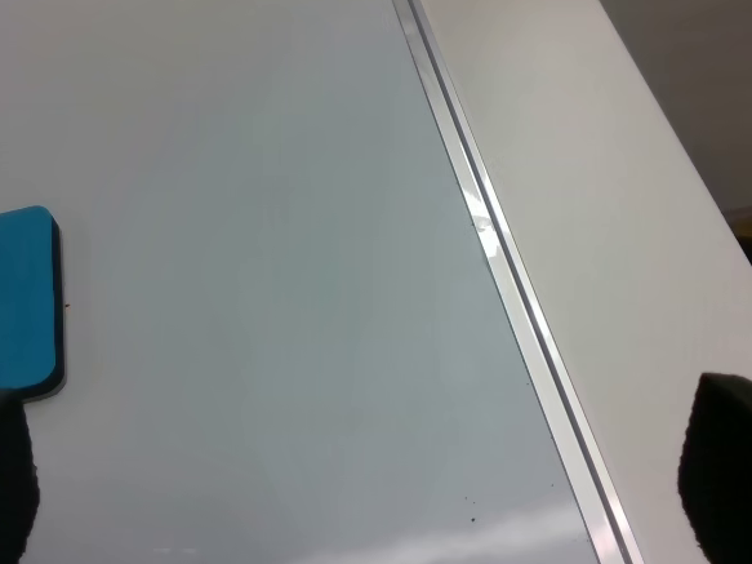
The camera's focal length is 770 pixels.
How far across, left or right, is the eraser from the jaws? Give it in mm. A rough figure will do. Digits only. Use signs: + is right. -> -174
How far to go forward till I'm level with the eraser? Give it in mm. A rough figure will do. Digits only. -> 268
